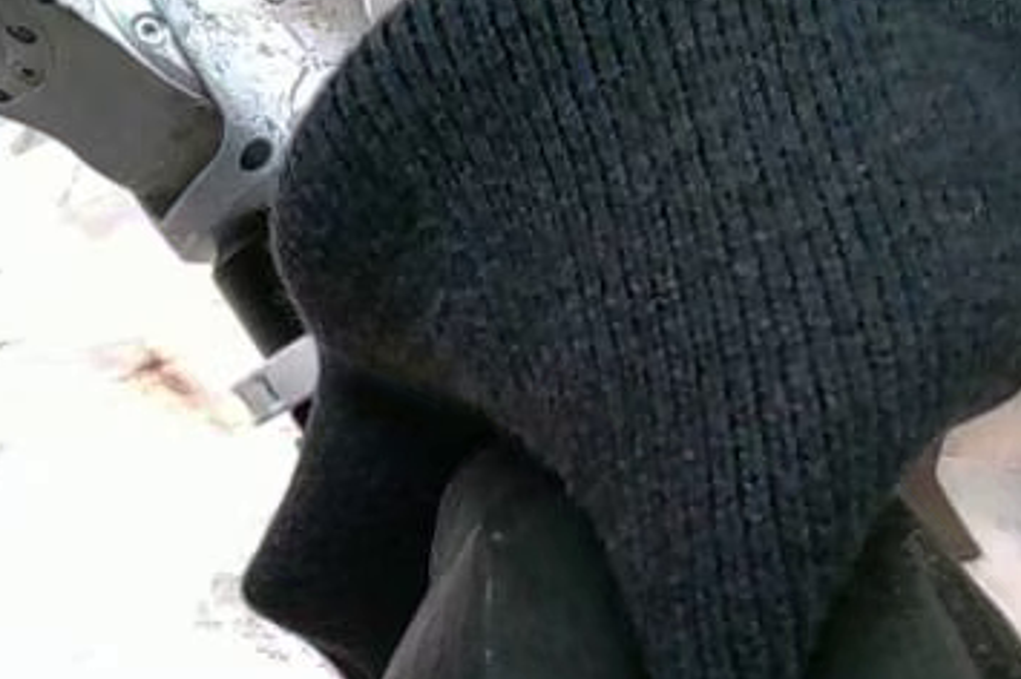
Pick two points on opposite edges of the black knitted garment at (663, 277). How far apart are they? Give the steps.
Real size ≈ 4.4 cm
Edge pixels: (304, 127), (980, 410)
Size in pixels = √((980 - 304)² + (410 - 127)²) = 733 px
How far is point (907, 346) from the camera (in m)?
0.062
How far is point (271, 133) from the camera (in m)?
0.230
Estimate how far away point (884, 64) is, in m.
0.065
